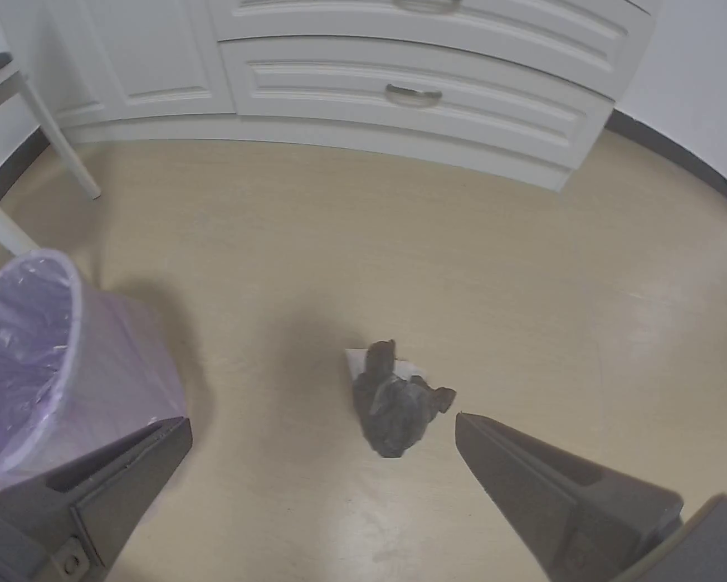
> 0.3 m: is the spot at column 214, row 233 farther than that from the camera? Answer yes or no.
yes
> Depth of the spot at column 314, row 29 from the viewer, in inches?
15.5 in
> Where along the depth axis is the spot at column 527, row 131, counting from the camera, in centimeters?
51.3 cm
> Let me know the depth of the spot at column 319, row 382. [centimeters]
39.3 cm
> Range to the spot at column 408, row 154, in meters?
0.632 m
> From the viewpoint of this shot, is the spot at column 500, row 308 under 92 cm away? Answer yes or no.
yes
